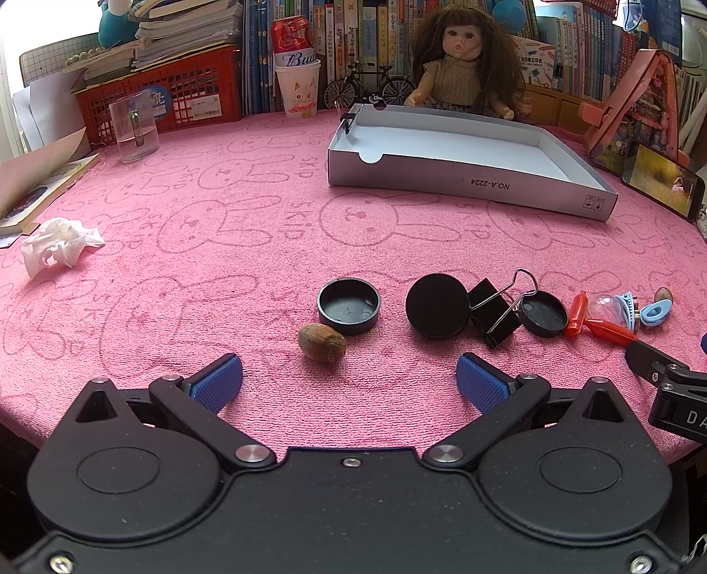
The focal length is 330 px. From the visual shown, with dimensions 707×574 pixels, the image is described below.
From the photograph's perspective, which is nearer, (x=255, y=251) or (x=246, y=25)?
(x=255, y=251)

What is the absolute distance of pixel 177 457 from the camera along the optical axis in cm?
5.3

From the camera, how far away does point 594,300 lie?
0.608 ft

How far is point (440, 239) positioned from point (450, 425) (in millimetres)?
142

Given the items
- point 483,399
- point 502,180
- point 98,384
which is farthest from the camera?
point 502,180

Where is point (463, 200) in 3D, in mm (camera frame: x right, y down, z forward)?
(102, -71, 284)

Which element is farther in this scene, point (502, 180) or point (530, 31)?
point (530, 31)

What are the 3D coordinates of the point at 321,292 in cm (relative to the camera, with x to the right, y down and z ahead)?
(-1.6, 0.8, 18.0)

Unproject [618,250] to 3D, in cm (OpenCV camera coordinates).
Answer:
(25.7, -2.7, 23.9)

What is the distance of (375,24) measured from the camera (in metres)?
0.489

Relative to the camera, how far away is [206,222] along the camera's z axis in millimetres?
258

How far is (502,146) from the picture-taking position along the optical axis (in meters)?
0.419

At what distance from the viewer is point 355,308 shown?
0.179 metres

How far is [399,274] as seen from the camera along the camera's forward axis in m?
0.208

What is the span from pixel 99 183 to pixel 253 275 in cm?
35.6

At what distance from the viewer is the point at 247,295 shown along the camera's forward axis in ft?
0.635

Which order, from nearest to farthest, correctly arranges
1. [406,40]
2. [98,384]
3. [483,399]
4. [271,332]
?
[98,384] → [483,399] → [271,332] → [406,40]

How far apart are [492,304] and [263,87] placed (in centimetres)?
56.9

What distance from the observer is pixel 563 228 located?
0.856 feet

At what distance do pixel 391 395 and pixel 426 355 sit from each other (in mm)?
30

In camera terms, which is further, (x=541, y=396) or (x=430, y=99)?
(x=430, y=99)

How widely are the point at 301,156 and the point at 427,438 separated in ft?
1.076

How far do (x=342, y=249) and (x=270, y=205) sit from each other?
9.0 cm
